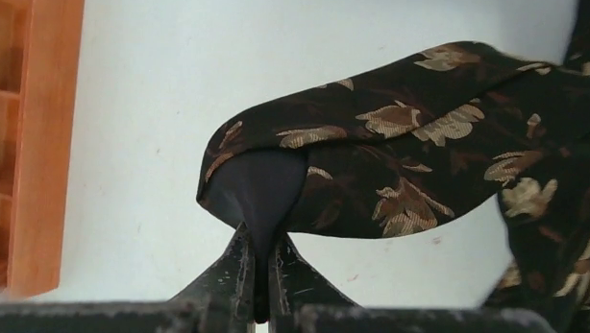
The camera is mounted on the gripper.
[request] How far from the camera would you say the spot at pixel (113, 120) is (millimeters)? A rough figure will do.
[reply] 342
[request] Depth to the spot at pixel (184, 25), please. Measure in millimeters. A rough figure will do.
[reply] 318
[request] Which of the spot at pixel (362, 224) and the spot at pixel (85, 128) is the camera farther from?
[reply] spot at pixel (85, 128)
[request] How much distance separates the camera from the spot at pixel (349, 173) (millimeters)? A rough figure will do.
[reply] 139
[request] What's the camera's distance to the spot at pixel (19, 9) (millimeters)? A rough figure will do.
[reply] 368
[request] From this vantage point, how far off is the spot at pixel (504, 271) (millimeters)? A rough figure will do.
[reply] 250
[request] How far do you reckon the spot at pixel (349, 173) is from the spot at pixel (19, 9) (millimeters)? A rough figure will do.
[reply] 387
